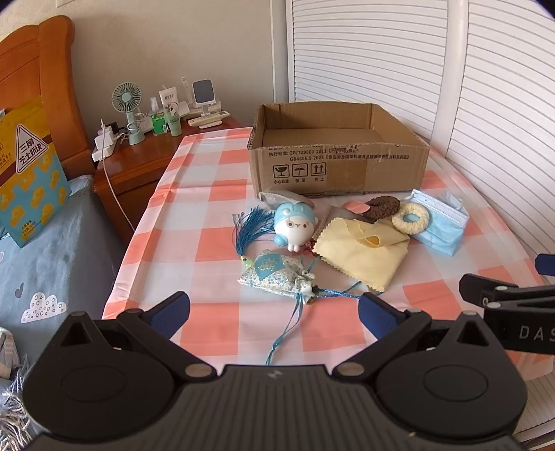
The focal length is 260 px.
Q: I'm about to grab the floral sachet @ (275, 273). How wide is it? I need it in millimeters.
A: I'd estimate 40 mm.
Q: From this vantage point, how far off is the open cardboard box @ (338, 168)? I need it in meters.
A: 0.329 m, roughly.
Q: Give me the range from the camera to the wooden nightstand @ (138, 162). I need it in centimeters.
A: Approximately 62.0 cm.
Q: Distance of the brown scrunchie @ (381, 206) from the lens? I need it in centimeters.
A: That's 27.9 cm.
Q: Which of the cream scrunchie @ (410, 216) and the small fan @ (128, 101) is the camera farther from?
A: I'd go with the small fan.
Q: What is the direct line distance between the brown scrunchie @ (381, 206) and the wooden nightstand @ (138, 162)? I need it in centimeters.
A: Best guess: 62.2 cm.
